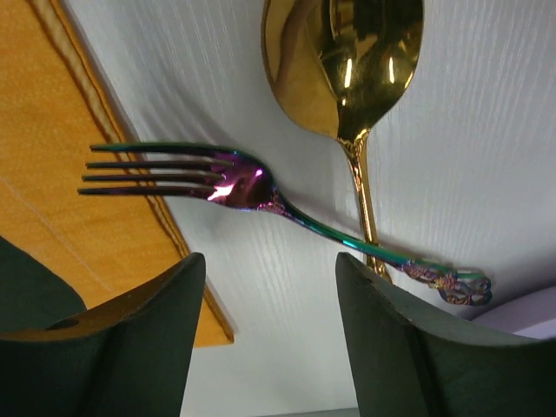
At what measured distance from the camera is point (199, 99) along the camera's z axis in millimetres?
111

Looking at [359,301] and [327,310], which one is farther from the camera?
[327,310]

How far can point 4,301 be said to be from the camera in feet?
0.585

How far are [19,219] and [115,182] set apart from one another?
4.9 centimetres

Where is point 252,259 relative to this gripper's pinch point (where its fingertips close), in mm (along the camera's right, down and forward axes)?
(-9, 3, 16)

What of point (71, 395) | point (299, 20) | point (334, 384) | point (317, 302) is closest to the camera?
point (71, 395)

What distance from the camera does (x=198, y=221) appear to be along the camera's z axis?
147 mm

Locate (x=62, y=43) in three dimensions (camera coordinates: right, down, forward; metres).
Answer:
(-0.061, -0.048, 0.096)

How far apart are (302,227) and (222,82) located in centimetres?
7.1

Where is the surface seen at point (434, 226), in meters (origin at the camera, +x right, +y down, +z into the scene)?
(0.071, 0.007, 0.154)

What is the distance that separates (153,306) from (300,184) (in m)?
0.072

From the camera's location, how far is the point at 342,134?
115 mm

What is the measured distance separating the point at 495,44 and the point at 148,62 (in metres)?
0.105

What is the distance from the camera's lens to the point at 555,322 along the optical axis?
16.2 centimetres

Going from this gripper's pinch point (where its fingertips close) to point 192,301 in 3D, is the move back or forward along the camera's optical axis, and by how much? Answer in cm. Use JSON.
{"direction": "back", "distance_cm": 2.4}

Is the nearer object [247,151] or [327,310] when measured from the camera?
[247,151]

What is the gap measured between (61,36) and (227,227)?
0.088 meters

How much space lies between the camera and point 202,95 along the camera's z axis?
0.360ft

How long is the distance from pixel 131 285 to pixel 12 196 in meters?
0.066

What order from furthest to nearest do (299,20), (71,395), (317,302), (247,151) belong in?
(317,302)
(247,151)
(299,20)
(71,395)

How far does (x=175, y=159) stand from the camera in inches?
4.91

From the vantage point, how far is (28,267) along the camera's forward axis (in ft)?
0.527

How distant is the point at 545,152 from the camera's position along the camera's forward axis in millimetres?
129

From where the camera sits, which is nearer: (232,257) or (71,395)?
(71,395)

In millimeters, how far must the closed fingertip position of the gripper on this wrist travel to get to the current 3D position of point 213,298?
55

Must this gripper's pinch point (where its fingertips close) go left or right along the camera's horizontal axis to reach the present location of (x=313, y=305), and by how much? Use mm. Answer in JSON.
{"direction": "right", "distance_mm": 24}

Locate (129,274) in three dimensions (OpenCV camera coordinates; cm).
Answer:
(-7.3, 3.1, 16.6)
